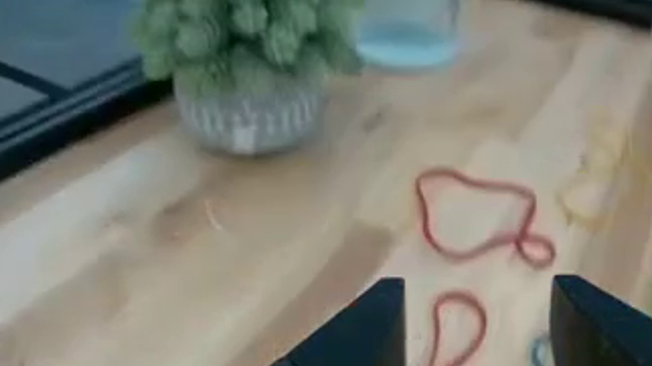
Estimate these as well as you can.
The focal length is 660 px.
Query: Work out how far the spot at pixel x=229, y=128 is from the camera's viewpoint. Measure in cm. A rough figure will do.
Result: 42 cm
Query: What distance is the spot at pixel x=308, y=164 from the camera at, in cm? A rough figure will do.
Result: 44 cm
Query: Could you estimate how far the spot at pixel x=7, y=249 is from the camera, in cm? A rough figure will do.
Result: 37 cm
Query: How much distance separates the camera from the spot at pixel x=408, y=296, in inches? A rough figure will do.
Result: 14 in
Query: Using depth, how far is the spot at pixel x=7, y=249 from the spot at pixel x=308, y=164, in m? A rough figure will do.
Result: 0.18 m
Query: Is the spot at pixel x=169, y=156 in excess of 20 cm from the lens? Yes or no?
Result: Yes
